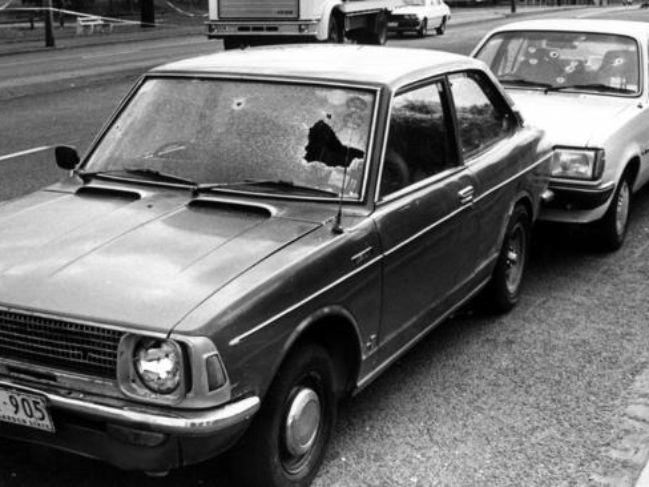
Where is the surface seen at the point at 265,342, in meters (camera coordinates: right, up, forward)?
(-0.20, -0.34, 3.25)

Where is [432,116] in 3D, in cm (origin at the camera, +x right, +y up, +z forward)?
(54, 63, 470)

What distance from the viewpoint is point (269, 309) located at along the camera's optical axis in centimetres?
327

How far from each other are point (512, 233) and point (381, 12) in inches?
825

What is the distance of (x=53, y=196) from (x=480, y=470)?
2228 mm

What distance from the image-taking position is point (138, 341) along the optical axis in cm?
305

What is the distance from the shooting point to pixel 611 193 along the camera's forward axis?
662 centimetres

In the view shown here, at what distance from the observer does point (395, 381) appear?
190 inches

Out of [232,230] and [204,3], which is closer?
[232,230]

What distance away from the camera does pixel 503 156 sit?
17.5 ft

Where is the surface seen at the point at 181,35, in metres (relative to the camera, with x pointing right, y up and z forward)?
(-4.90, 7.14, 32.12)

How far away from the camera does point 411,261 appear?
4229 millimetres

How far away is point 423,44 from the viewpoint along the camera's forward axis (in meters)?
28.0

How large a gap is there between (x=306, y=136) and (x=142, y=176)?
0.78 metres

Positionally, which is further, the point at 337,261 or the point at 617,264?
the point at 617,264

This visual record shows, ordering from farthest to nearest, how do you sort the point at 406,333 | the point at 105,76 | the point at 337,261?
the point at 105,76 > the point at 406,333 > the point at 337,261

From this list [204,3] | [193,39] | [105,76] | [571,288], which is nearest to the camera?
[571,288]

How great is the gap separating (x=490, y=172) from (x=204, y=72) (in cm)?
164

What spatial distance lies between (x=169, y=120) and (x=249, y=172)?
572mm

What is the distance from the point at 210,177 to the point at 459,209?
4.26ft

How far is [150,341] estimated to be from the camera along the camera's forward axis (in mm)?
3047

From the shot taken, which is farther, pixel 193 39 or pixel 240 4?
pixel 193 39

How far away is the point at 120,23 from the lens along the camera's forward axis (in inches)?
1515
